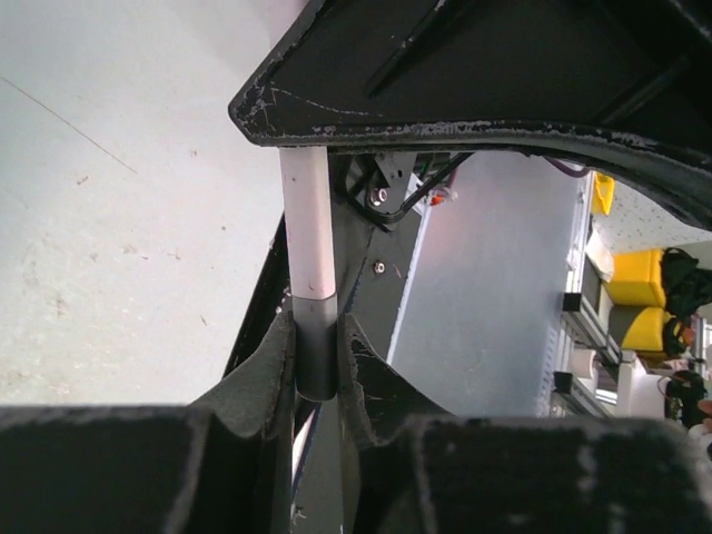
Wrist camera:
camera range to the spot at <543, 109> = 3.8 in
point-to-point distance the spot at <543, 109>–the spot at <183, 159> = 8.1 in
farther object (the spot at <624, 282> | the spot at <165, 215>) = The spot at <624, 282>
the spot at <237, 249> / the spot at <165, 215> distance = 2.0 in
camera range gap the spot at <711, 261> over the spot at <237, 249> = 153.1 in
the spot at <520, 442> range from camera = 1.3 in
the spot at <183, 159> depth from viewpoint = 10.0 in
